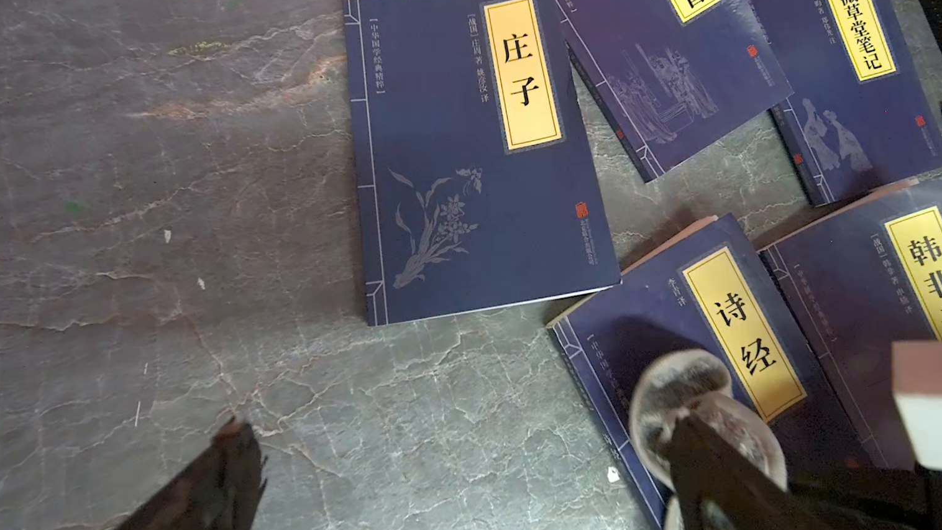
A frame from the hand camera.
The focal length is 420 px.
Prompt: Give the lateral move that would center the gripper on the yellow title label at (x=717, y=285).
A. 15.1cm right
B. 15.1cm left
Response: A

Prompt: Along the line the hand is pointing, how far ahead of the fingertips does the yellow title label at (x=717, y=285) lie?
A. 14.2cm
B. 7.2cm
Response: A

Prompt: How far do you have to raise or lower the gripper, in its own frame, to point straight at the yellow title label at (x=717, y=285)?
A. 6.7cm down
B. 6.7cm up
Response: A

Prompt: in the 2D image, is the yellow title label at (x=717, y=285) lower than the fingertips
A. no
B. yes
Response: A

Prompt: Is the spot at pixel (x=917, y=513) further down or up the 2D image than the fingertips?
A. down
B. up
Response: A

